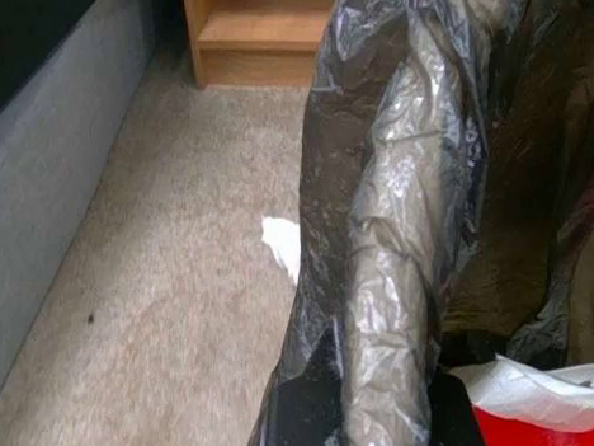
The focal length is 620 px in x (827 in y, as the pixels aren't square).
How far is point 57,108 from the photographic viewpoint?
851 millimetres

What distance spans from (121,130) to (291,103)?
11.25 inches

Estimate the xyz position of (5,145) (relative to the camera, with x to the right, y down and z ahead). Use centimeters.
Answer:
(-33.6, -6.6, 73.4)

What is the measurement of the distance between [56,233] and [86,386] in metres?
0.20

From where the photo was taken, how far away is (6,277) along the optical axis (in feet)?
2.44

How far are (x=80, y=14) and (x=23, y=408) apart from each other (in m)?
0.42

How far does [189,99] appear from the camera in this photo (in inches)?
43.73

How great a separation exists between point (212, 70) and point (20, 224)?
474 millimetres

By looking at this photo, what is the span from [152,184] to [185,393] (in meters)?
0.33

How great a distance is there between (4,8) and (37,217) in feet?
0.64

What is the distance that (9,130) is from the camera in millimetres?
743

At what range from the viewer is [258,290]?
0.81m

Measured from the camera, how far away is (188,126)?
1061mm

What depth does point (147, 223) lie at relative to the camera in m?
0.92

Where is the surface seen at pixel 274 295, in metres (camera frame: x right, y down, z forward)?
(-0.028, 0.070, 0.796)

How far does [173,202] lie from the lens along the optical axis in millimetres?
941

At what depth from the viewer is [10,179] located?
0.75 m

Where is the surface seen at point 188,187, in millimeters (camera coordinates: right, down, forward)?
(-164, -39, 961)
